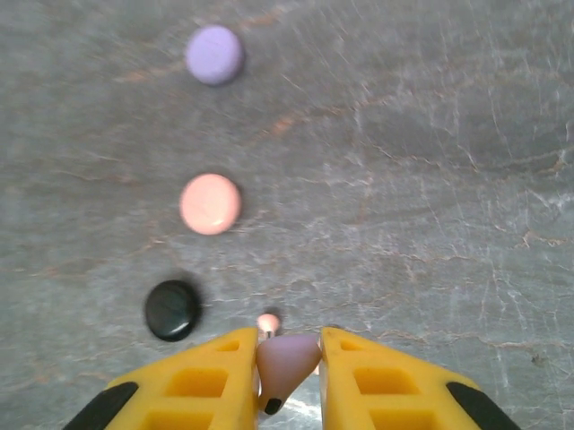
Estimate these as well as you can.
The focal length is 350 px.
If a flash went off at the camera, which object would its light reach first, the purple bud or the black disc @ (174, 311)? Answer: The purple bud.
If the arm carries something sideways from the pink buds to the black disc @ (174, 311), which direction does it move across the picture, left or right? Answer: Left.
Making a two-panel strip of the purple bud and the black disc @ (174, 311) arranged as they are in the photo, which panel goes on the left, the purple bud or the black disc @ (174, 311)? Answer: The black disc.
Once the picture is rotated 180 degrees, which would have the larger top-origin y pixel value, the black disc @ (174, 311) or the pink disc @ (211, 203)? Answer: The pink disc.
To drag a selection box from the center of the black disc @ (174, 311) to the center of the pink disc @ (211, 203) in top-origin pixel coordinates, would the y displacement be positive or negative? Answer: Negative.
